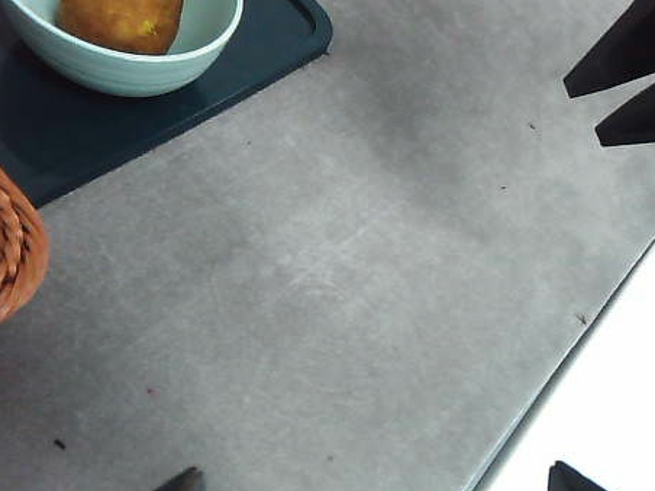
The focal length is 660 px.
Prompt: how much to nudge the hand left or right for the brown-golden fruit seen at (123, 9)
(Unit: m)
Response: Looks like 0.128 m to the left.

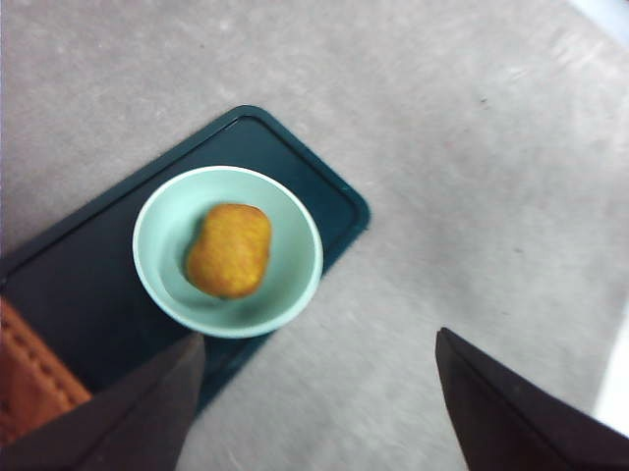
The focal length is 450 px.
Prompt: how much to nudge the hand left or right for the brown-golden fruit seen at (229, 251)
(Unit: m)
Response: Looks like 0.064 m to the left.

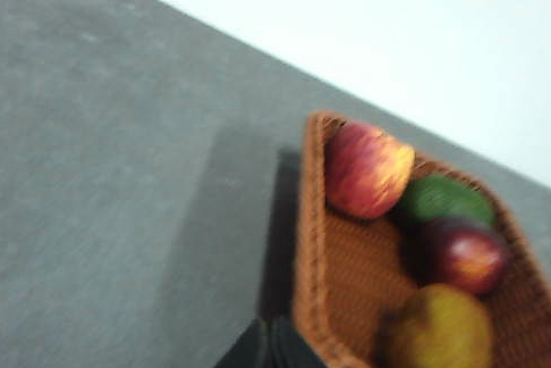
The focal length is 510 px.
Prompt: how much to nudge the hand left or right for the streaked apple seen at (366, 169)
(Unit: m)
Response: Looks like 0.071 m to the right.

